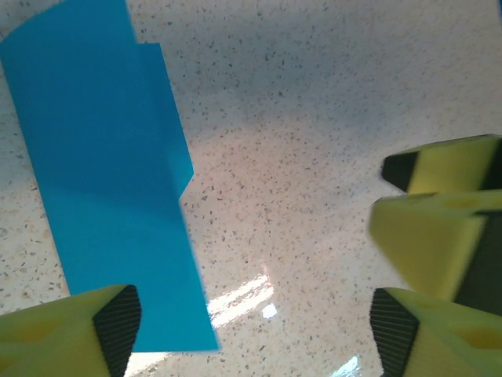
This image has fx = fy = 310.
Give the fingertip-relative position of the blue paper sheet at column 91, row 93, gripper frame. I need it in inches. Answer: left: 4, up: 2, forward: 5
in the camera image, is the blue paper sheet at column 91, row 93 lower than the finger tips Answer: no
